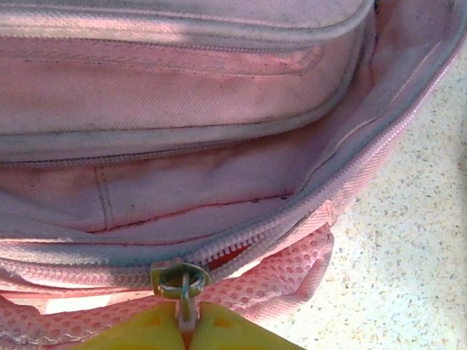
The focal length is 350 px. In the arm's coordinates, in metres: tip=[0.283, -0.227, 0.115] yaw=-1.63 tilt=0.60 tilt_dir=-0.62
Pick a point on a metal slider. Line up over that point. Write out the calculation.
Metal slider: pixel (180, 280)
Going straight down, the gripper lands at: (124, 264)
Gap right in the image ≈ -0.003 m
Gap up in the image ≈ 0.014 m (measured in the arm's xy plane; from this camera angle, the point appears below the landing spot)
Image right, in the arm's axes = (cos(yaw), sin(yaw)) = (cos(-1.63), sin(-1.63)) = (-0.059, -0.998)
Image up, in the arm's axes = (-sin(yaw), cos(yaw)) = (0.998, -0.059)
Move = gap right × image right + gap up × image up = -0.003 × (-0.059, -0.998) + 0.014 × (0.998, -0.059) = (0.014, 0.002) m
Goal = tip + move = (0.283, -0.227) + (0.014, 0.002) = (0.297, -0.225) m
Distance to move = √(0.014² + 0.002²) = 0.014 m
Lined up before the move (within 0.02 m)? 0.014 < 0.02, so yes
